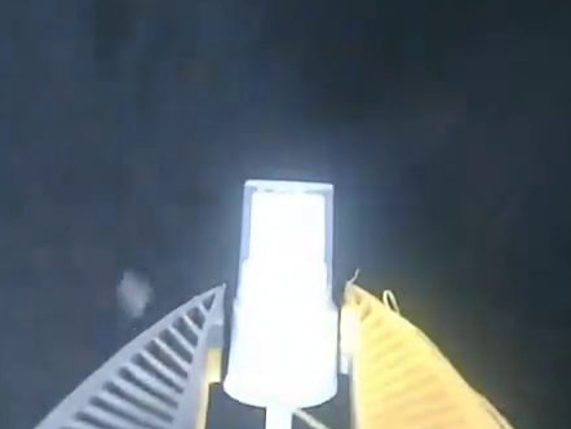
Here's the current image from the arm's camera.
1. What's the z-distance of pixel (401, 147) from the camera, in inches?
I'd estimate 6.8 inches.
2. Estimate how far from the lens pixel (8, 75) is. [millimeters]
It's roughly 167 millimeters from the lens.
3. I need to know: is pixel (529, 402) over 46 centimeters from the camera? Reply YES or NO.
NO
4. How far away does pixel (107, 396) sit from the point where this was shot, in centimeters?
I'd estimate 9.4 centimeters.
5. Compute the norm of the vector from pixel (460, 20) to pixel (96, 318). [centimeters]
approx 14.5 centimeters
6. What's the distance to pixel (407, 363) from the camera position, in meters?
The depth is 0.105 meters.
